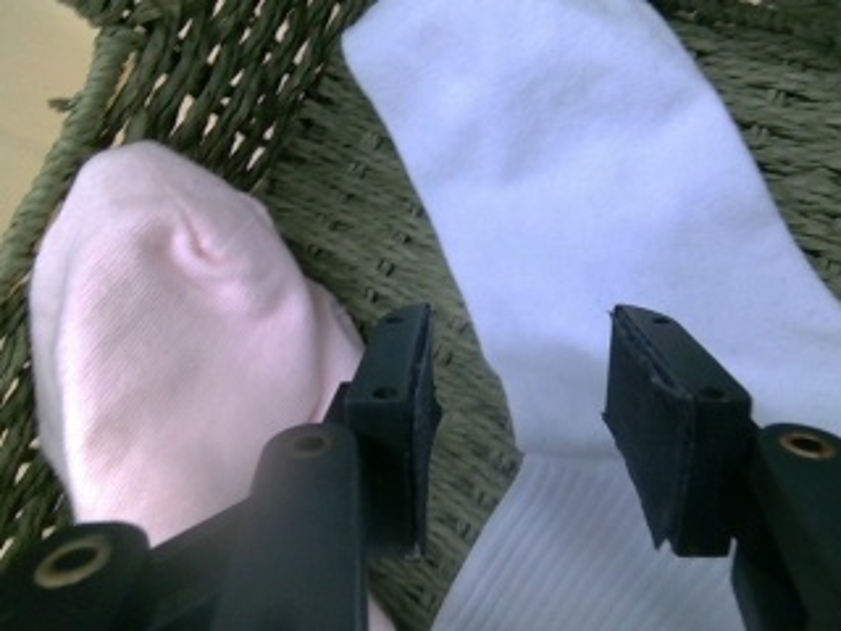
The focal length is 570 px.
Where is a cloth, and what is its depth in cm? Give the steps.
Pixel: (195, 348)
Opposite edges: (45, 455), (270, 222)
Span in pixels = √((270 - 45)² + (455 - 222)²) = 324 px
True span ≈ 7.7 cm
Depth = focal length × true span / span in pixels = 570 × 7.7 / 324 = 13.5 cm
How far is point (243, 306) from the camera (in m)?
0.134
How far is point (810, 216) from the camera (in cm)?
14.0
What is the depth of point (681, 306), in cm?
14.1
